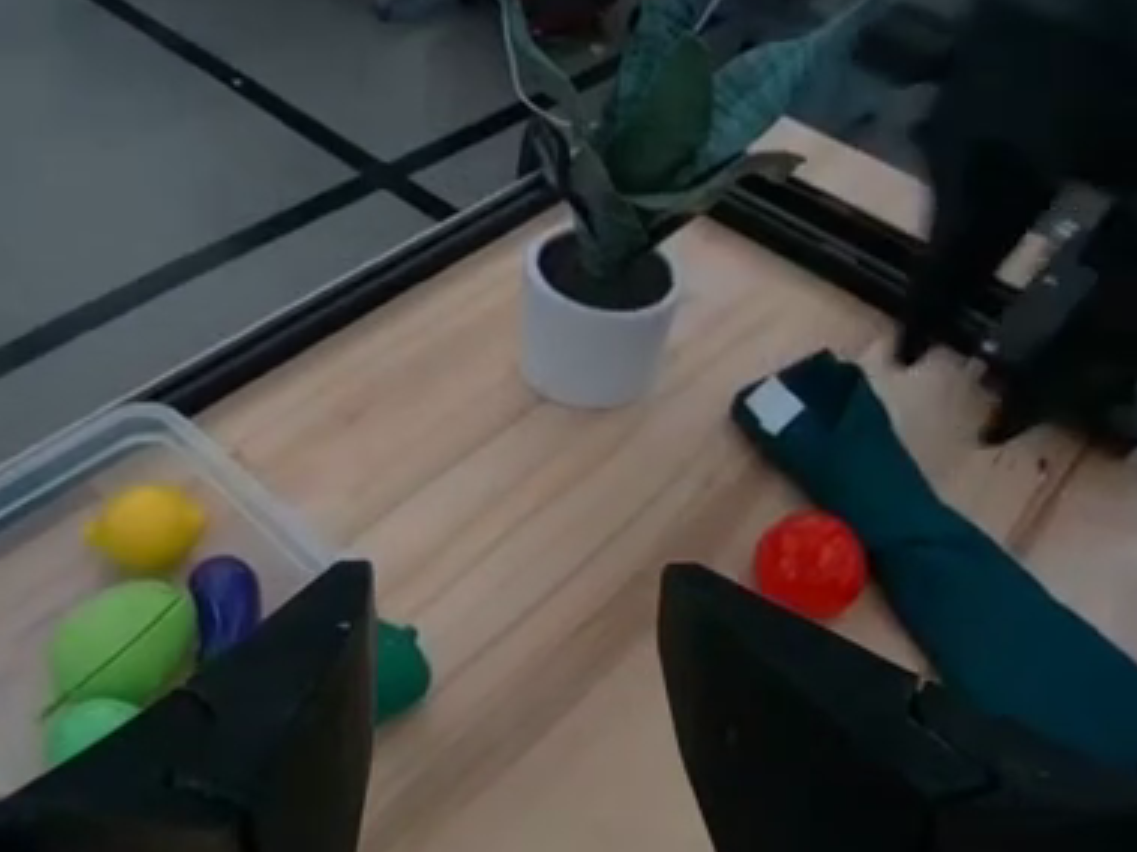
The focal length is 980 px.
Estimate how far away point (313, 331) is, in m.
0.63
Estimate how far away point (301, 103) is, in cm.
256.8
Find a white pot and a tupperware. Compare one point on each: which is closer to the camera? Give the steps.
White pot: pixel (601, 319), depth ≈ 55.8 cm
Tupperware: pixel (82, 634), depth ≈ 42.9 cm
Depths: 42.9 < 55.8
Closer to the camera: tupperware
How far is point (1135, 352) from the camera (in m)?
0.28
